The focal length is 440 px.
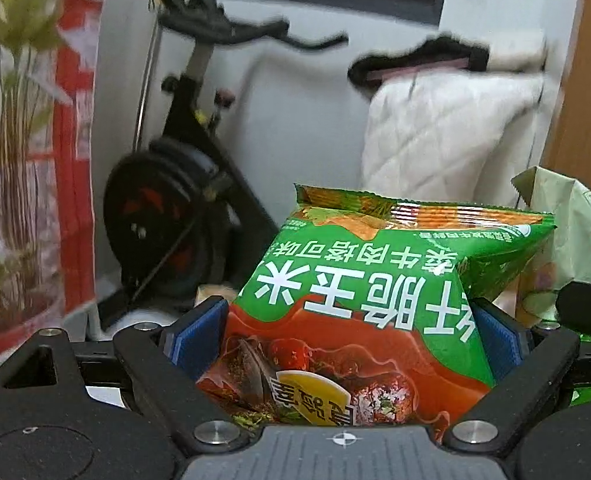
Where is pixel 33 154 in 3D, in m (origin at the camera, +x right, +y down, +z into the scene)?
(-0.508, -0.148, 0.708)

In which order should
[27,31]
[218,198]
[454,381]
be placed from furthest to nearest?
[218,198], [27,31], [454,381]

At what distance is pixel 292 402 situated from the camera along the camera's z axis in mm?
122

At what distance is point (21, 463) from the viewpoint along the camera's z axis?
49 mm

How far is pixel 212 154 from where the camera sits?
3.354 feet

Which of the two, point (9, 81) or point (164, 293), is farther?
point (164, 293)

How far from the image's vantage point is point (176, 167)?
1.03 metres

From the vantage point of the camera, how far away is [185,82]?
3.204ft

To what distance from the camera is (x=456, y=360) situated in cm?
10.7

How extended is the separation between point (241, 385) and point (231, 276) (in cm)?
104.3

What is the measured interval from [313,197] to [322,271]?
0.04 m

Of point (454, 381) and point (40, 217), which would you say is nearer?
point (454, 381)

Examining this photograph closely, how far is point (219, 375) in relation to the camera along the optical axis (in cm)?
13.1

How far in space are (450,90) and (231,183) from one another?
0.57 meters

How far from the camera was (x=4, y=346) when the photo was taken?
2.420 ft

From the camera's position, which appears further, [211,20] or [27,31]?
[211,20]

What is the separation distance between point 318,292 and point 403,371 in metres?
0.03

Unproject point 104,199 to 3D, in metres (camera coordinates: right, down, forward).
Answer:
(-0.570, -0.108, 1.193)

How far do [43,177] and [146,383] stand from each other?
834 mm

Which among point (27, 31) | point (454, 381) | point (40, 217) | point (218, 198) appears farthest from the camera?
point (218, 198)

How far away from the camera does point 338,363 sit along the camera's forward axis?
0.387ft

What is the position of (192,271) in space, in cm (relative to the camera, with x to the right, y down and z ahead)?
(-27.9, 8.8, 115.2)

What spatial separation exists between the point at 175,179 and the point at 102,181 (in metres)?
0.33
